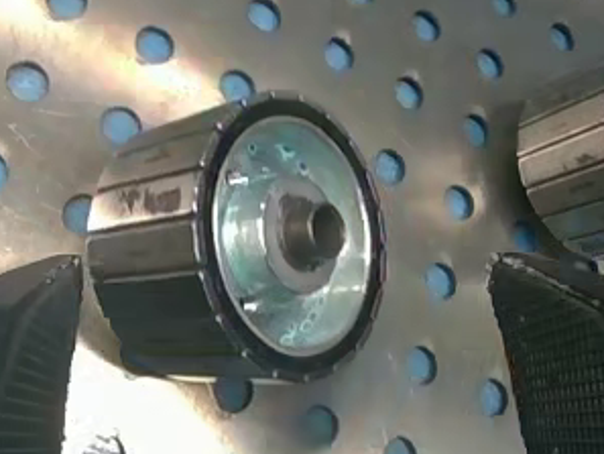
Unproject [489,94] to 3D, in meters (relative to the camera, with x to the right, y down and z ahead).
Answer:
(0.043, -0.031, 0.194)

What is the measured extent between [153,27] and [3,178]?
4.3 cm

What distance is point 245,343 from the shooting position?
112mm

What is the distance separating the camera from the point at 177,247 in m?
0.111

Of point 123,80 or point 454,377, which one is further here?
point 454,377

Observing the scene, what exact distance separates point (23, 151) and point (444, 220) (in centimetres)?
9.1

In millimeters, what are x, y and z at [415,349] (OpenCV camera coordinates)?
(22, 24, 166)

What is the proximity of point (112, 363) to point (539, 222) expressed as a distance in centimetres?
10.8

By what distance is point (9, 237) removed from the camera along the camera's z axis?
5.00 inches

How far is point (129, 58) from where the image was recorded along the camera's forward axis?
5.73 inches

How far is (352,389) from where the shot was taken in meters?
0.156

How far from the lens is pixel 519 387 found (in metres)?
0.103

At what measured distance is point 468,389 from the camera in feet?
0.560

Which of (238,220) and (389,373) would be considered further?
(389,373)

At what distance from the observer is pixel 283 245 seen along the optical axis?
120 mm

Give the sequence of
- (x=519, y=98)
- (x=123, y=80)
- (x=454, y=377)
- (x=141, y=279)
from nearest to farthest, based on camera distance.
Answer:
(x=141, y=279) → (x=123, y=80) → (x=454, y=377) → (x=519, y=98)

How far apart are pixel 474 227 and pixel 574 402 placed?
9.7 cm

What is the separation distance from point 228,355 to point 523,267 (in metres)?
0.041

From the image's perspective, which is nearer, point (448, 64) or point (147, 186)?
point (147, 186)

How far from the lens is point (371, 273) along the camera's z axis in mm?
129

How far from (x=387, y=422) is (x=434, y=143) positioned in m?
0.062

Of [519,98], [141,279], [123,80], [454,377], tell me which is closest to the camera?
[141,279]

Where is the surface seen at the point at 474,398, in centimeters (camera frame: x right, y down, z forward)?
(3.4, 3.5, 17.1)
